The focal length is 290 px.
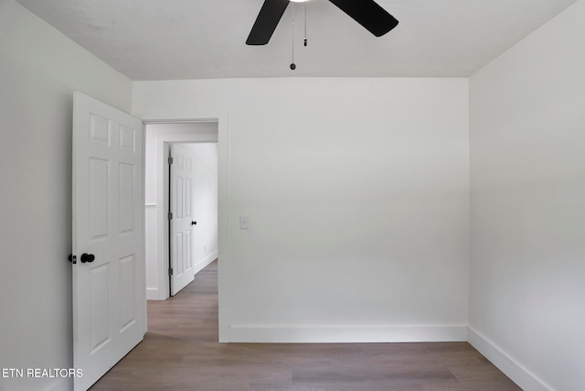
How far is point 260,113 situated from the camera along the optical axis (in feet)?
8.45

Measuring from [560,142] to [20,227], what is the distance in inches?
122

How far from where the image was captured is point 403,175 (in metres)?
2.55

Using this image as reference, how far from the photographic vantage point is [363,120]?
2570 mm

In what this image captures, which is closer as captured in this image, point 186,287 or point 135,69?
point 135,69

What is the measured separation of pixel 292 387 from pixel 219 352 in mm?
743

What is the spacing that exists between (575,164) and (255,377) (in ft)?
7.85

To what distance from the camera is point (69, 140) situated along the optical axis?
1907 mm

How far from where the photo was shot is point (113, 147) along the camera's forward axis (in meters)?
2.19

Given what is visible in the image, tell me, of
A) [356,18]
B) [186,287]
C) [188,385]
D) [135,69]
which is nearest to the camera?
[356,18]

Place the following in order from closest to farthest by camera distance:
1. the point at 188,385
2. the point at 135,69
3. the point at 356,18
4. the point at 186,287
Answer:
the point at 356,18 → the point at 188,385 → the point at 135,69 → the point at 186,287

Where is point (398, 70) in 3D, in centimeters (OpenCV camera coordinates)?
(89, -104, 241)

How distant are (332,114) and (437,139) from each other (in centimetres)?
96

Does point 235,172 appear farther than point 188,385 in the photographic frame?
Yes

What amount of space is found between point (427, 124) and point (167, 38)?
7.10ft

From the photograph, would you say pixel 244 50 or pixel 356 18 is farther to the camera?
pixel 244 50

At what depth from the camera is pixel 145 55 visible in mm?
2152

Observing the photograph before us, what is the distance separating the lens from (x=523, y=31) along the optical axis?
185 centimetres

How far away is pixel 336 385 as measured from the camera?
197cm

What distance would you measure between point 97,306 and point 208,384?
0.95 m

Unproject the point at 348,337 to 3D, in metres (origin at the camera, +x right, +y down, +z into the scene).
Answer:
(0.49, 1.25, 2.55)

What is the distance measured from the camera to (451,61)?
2.26 meters

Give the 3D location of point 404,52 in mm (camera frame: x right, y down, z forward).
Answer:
(819, -1043, 2115)
